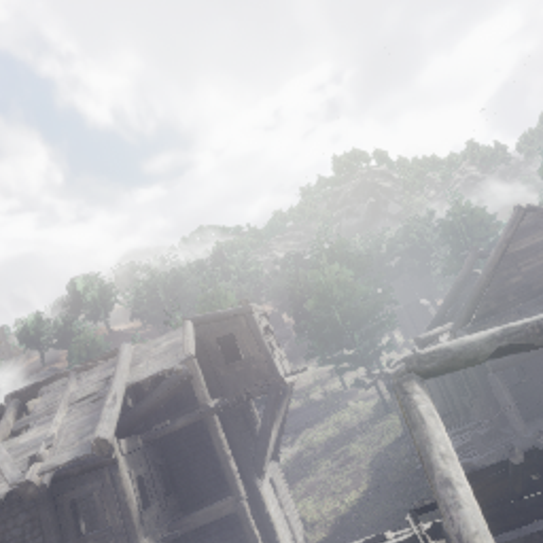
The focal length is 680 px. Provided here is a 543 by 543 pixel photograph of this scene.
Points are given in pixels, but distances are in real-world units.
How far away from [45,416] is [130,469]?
13.9 feet

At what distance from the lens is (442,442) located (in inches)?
392

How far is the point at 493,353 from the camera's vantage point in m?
11.2

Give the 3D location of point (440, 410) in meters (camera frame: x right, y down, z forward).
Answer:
(8.14, 6.30, 36.20)

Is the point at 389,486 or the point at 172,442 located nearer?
the point at 172,442

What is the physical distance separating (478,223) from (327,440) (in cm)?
2024

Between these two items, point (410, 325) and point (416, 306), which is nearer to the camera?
point (416, 306)

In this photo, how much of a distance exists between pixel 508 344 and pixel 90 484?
46.2 feet

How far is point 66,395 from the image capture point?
24533 millimetres

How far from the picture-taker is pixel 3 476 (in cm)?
2124

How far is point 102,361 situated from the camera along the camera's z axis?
2601cm

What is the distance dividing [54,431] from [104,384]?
2.26m

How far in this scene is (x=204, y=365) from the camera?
25600 mm

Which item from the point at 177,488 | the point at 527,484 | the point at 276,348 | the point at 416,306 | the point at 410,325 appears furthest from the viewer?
the point at 410,325

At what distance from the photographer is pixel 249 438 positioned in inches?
1075

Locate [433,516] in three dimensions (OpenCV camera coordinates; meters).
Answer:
(5.58, 8.13, 26.72)

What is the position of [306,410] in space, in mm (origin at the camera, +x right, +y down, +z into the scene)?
(2413, 9683, 54870)

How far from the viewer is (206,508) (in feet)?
75.1

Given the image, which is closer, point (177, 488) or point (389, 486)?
point (177, 488)

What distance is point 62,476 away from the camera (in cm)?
2106

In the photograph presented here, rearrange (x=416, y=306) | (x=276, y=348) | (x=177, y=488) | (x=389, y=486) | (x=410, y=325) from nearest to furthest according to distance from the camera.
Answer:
(x=177, y=488) < (x=276, y=348) < (x=389, y=486) < (x=416, y=306) < (x=410, y=325)

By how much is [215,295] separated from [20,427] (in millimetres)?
25350

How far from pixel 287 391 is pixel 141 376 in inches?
295
